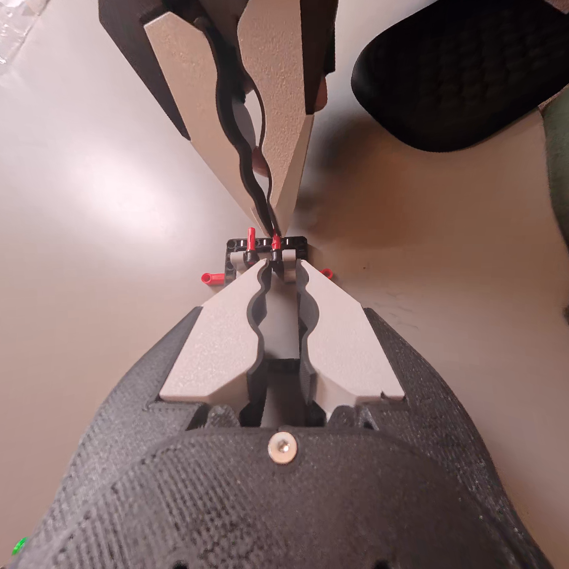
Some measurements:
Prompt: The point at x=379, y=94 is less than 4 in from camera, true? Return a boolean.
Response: False

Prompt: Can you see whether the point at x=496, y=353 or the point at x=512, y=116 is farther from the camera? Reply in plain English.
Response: Of the point at x=496, y=353 and the point at x=512, y=116, the one sitting further away is the point at x=512, y=116.

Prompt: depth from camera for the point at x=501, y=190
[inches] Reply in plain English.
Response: The picture puts the point at x=501, y=190 at a depth of 6.9 in.

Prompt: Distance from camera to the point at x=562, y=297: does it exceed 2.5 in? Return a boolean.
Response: True

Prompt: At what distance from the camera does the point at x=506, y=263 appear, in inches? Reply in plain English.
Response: The point at x=506, y=263 has a depth from the camera of 6.3 in.

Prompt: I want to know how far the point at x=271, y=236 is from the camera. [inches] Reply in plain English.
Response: The depth of the point at x=271, y=236 is 5.9 in.

